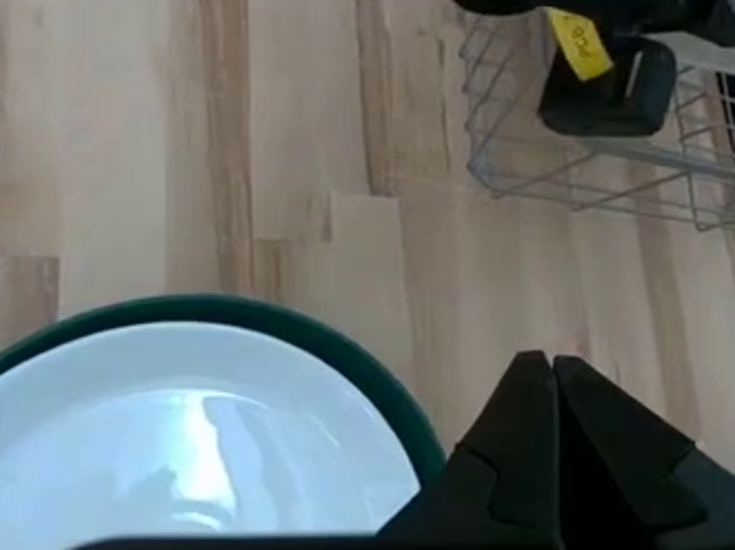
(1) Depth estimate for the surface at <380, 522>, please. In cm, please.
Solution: 35.9 centimeters
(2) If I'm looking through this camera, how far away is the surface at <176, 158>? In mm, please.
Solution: 405 millimeters
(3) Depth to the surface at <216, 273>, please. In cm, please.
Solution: 39.5 centimeters
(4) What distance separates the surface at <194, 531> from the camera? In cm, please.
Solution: 34.5 centimeters
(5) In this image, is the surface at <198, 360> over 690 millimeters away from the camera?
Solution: No
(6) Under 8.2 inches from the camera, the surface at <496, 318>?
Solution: No
